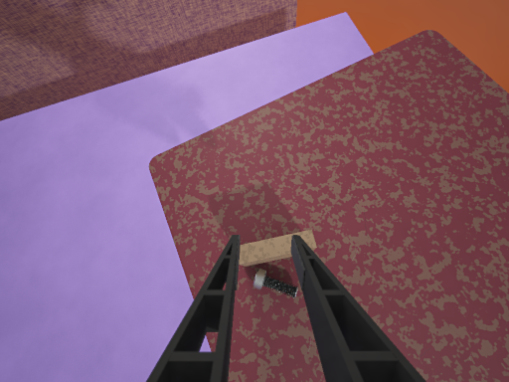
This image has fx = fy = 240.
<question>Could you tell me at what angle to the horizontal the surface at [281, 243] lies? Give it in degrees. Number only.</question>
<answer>0</answer>
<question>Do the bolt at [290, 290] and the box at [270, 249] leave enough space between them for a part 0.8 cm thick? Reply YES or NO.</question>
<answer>NO</answer>
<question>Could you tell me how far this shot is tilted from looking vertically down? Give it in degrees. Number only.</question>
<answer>21</answer>
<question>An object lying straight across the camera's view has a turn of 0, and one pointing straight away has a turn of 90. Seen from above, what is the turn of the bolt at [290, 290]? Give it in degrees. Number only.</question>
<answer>19</answer>
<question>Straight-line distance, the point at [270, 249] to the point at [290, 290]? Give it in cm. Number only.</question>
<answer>5.1</answer>
